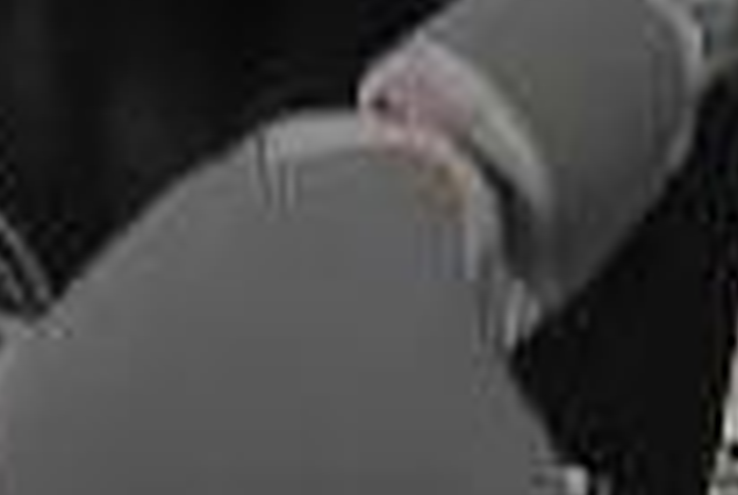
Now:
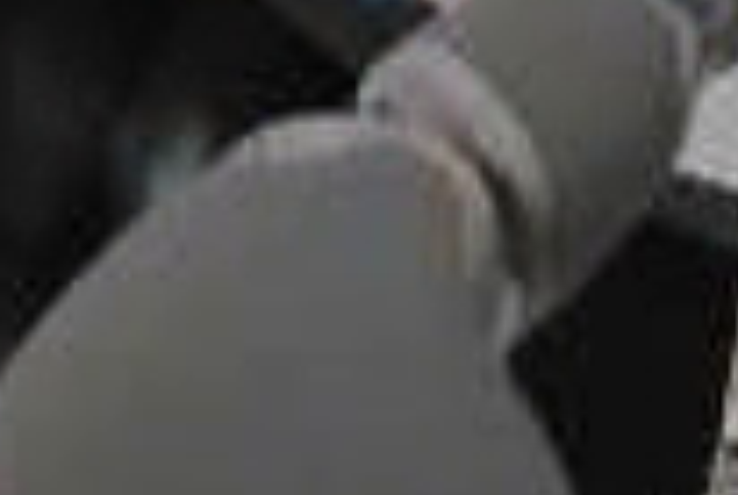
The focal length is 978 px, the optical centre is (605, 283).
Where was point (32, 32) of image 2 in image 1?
[135, 16]
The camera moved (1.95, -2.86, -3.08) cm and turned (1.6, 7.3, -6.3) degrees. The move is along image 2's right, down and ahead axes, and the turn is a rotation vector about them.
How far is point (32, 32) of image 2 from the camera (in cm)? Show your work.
Match in image 1: (135, 16)
Lens distortion: too large to triangulate
Estimated depth ≈ 62.0 cm
